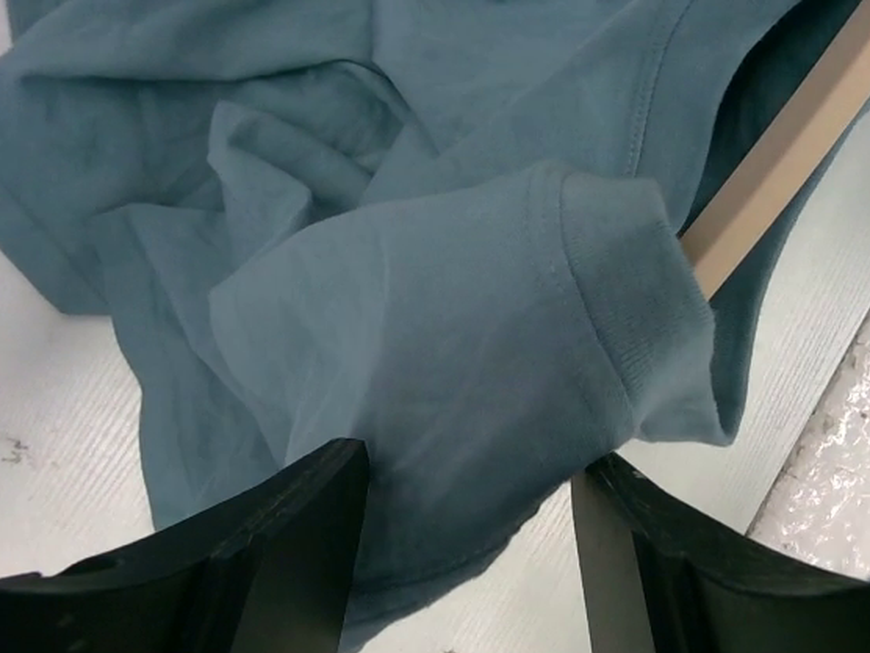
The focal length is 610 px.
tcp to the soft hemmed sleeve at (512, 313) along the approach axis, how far 1.1cm
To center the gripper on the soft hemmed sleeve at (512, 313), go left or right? right
